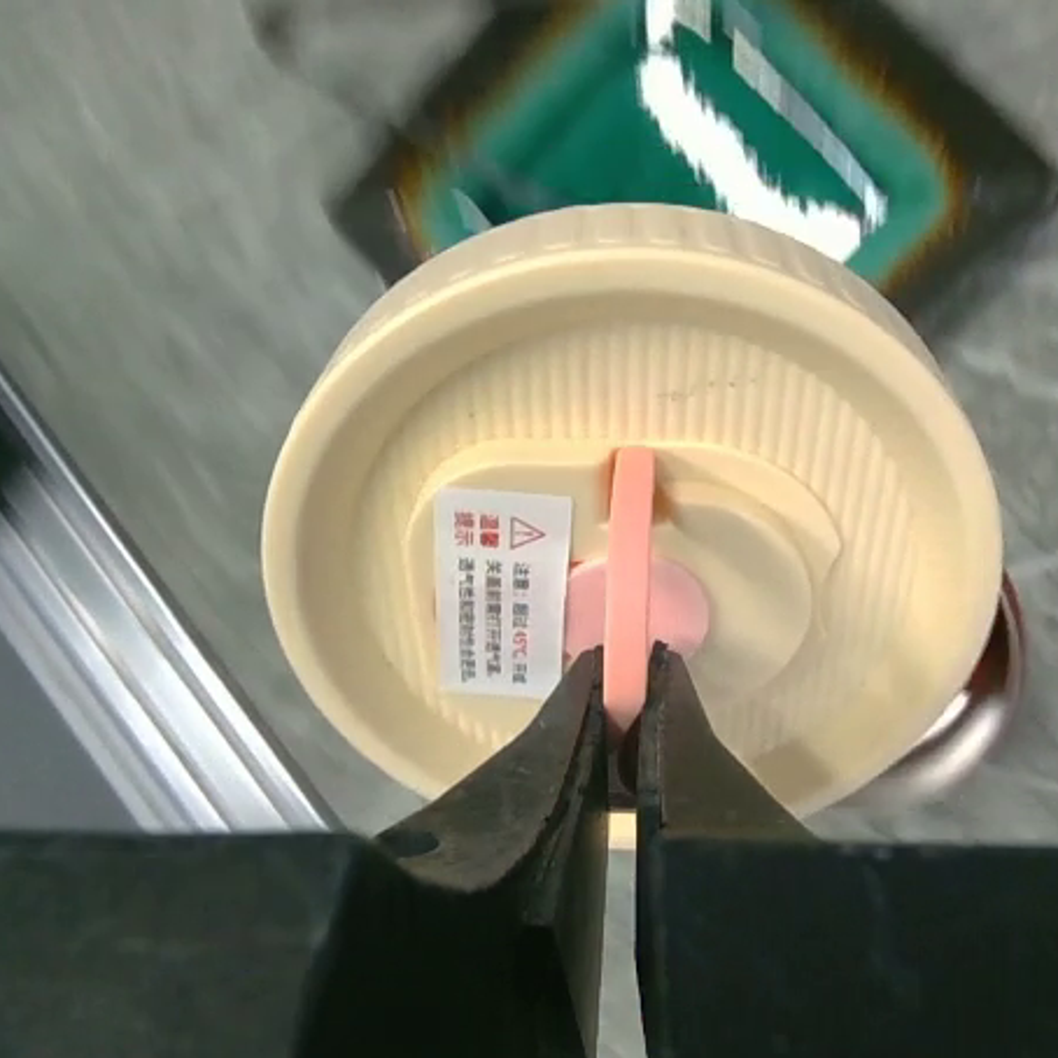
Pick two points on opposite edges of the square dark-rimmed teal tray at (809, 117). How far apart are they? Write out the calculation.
True span ~ 24.5 cm
Edge pixels: (402, 126), (1053, 167)
Apparent span = sqrt((1053 - 402)**2 + (167 - 126)**2) = 652 px
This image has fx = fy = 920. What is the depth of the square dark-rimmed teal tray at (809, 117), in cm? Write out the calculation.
Distance = focal length * true span / apparent span = 920 * 24.5 / 652 = 34.6 cm
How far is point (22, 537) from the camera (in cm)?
46.2
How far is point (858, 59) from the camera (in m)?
0.32
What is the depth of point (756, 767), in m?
0.16
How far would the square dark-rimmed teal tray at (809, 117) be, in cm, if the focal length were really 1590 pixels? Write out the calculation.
Distance = focal length * true span / apparent span = 1590 * 24.5 / 652 = 59.7 cm
